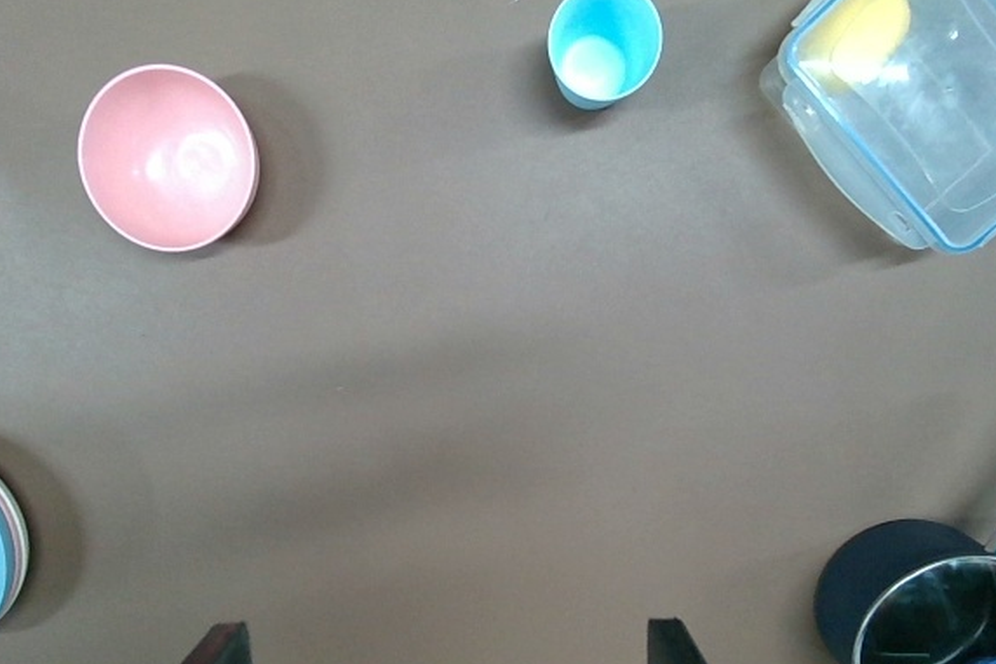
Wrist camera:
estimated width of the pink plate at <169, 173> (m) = 0.134
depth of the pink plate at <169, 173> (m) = 0.547
